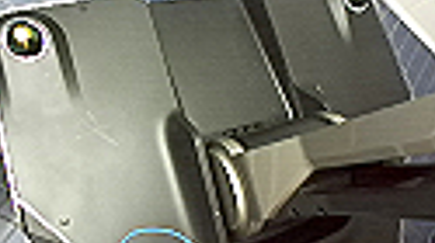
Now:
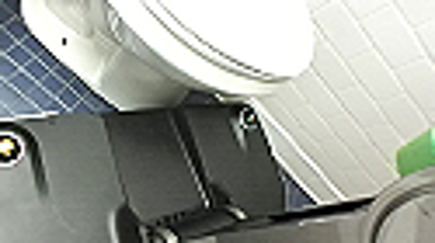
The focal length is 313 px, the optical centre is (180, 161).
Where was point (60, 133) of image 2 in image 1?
[93, 21]
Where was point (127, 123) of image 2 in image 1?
[181, 12]
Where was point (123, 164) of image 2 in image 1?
[177, 64]
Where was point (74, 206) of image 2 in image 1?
[113, 112]
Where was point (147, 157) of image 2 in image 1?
[209, 55]
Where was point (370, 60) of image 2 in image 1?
out of view
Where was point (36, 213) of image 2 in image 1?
[67, 119]
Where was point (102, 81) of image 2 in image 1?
out of view
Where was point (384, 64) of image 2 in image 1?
out of view
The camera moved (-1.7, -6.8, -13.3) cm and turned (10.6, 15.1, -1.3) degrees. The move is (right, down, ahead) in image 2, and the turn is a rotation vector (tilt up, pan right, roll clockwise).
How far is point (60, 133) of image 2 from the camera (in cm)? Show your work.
Same point in image 1: (93, 21)
Lens distortion: small
Without the rotation = (93, 21) rotated by (-10.6, -15.1, 1.3) degrees = (7, 72)
Shift in y = 72 − 133 = -61 px
Pixels from centre = 72 − 161 = -89 px
Depth = (focal length × move down − pixels from centre × move ahead) / shift = (313 × (-6.8) − (-89) × (-13.3)) / (-61) = (-2128.4 − 1183.7) / (-61) = -3312.1 / (-61) = 54.3 cm
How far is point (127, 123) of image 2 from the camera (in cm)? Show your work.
Same point in image 1: (181, 12)
Lens distortion: small
Without the rotation = (181, 12) rotated by (-10.6, -15.1, 1.3) degrees = (102, 74)
Shift in y = 74 − 123 = -49 px
Pixels from centre = 74 − 161 = -87 px
Depth = (focal length × move down − pixels from centre × move ahead) / shift = (313 × (-6.8) − (-87) × (-13.3)) / (-49) = (-2128.4 − 1157.1) / (-49) = -3285.5 / (-49) = 67.1 cm
